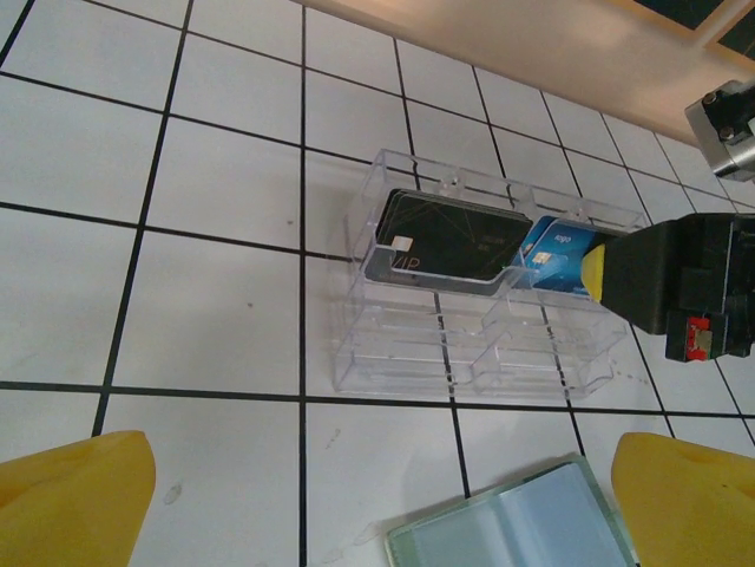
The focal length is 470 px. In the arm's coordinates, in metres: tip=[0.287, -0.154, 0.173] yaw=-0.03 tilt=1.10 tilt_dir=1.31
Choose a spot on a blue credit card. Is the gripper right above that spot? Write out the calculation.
Blue credit card: at (557, 245)
Where the gripper would land: (238, 534)
Gap right in the picture ≈ 0.148 m
Gap up in the picture ≈ 0.155 m
Picture right, in the arm's axes = (cos(yaw), sin(yaw)) = (cos(-0.03), sin(-0.03)) = (1.000, -0.030)
Picture up, in the arm's axes = (-sin(yaw), cos(yaw)) = (0.030, 1.000)
Move = gap right × picture right + gap up × picture up = 0.148 × (1.000, -0.030) + 0.155 × (0.030, 1.000) = (0.153, 0.151) m
New position = tip + move = (0.287, -0.154) + (0.153, 0.151) = (0.440, -0.003) m
Distance to move = √(0.153² + 0.151²) = 0.215 m
Lined up (within 0.02 m)? 0.215 ≥ 0.02, so no
